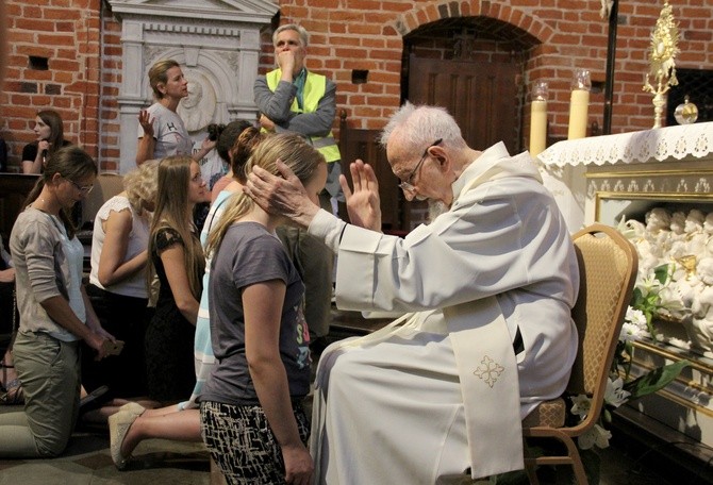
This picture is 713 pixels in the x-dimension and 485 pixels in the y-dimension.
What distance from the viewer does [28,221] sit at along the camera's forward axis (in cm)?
342

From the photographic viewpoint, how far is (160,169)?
11.2 ft

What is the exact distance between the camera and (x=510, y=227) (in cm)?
216

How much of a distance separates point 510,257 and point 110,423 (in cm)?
183

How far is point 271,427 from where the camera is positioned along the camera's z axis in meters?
2.05

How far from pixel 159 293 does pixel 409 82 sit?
4331mm

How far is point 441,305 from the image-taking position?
213 cm

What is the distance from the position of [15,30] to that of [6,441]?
155 inches

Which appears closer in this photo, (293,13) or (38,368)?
(38,368)

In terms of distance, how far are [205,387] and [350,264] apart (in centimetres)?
50

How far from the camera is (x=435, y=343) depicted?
2215mm

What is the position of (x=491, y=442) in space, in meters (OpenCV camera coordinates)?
(0.33, 0.49, 2.06)

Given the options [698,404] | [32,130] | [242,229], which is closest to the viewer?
[242,229]

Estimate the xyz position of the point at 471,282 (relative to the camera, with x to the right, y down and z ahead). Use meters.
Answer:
(0.29, 0.10, 2.12)

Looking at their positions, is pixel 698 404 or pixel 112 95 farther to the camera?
pixel 112 95

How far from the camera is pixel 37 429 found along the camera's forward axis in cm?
343

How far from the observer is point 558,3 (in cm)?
702

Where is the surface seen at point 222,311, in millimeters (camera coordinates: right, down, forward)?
(-335, 172, 2102)

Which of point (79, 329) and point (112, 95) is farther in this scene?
point (112, 95)

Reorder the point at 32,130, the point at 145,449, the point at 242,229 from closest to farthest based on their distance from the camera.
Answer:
the point at 242,229 → the point at 145,449 → the point at 32,130

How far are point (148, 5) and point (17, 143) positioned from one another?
1.45 metres

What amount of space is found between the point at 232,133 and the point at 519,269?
2.00 meters

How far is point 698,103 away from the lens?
725 centimetres
